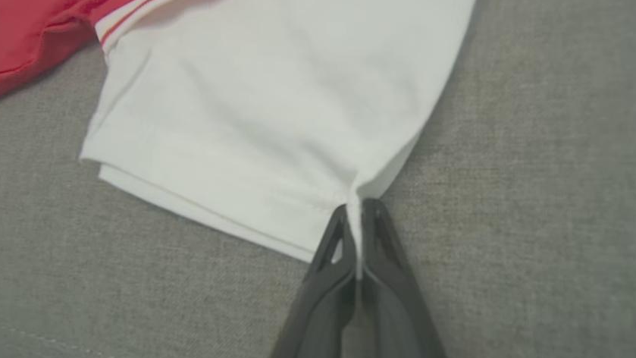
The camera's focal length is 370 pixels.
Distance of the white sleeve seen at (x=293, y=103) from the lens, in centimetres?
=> 11.8 centimetres
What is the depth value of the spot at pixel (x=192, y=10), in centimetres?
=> 14.9 centimetres
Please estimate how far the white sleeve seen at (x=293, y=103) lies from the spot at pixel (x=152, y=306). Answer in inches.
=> 3.1 inches
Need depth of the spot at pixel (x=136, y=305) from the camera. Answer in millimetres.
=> 126 millimetres
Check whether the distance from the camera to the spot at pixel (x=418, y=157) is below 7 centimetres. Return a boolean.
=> false
